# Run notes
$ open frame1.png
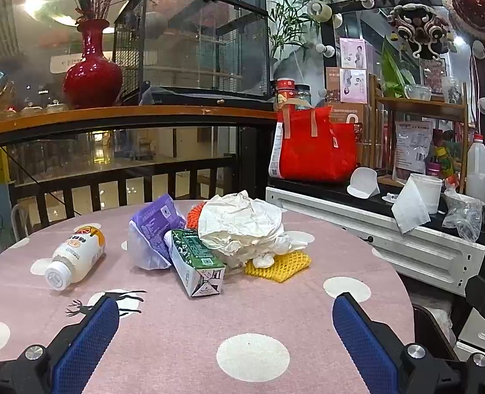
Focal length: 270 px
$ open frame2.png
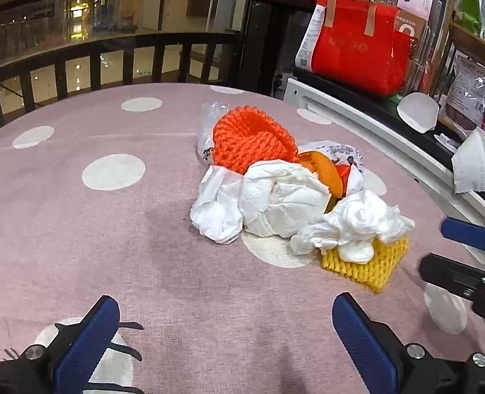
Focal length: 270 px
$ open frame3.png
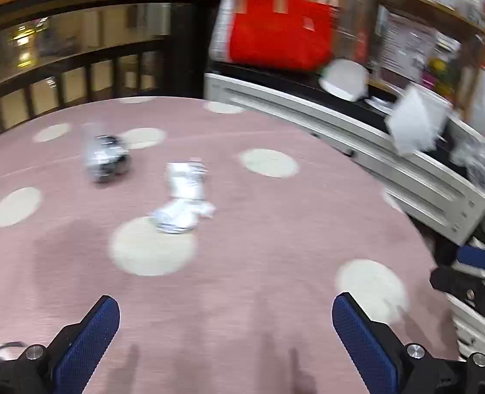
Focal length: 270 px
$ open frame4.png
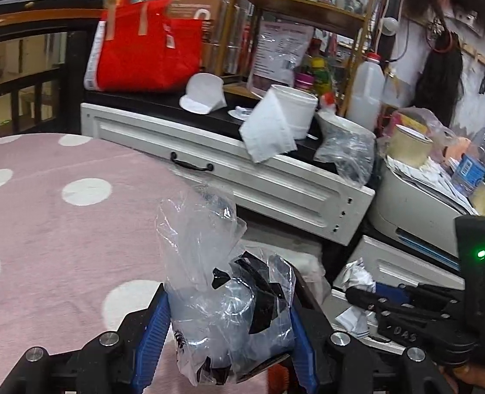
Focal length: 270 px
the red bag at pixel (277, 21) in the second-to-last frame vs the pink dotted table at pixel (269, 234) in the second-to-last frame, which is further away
It's the red bag.
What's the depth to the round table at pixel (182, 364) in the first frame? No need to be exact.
Around 0.21m.
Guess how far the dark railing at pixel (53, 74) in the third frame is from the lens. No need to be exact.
Roughly 0.78m.
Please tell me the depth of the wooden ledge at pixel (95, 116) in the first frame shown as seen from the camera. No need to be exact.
The depth is 0.57m.
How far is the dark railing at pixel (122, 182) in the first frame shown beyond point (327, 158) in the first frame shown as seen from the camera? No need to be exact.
It's 0.40m farther away.
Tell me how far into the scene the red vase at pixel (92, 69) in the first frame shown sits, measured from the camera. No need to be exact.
Its depth is about 0.75m.
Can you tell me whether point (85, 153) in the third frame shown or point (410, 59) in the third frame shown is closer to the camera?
Pretty sure it's point (85, 153) in the third frame shown.
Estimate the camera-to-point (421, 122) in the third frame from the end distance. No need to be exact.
0.52m or so.
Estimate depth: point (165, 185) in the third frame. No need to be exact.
About 0.28m.
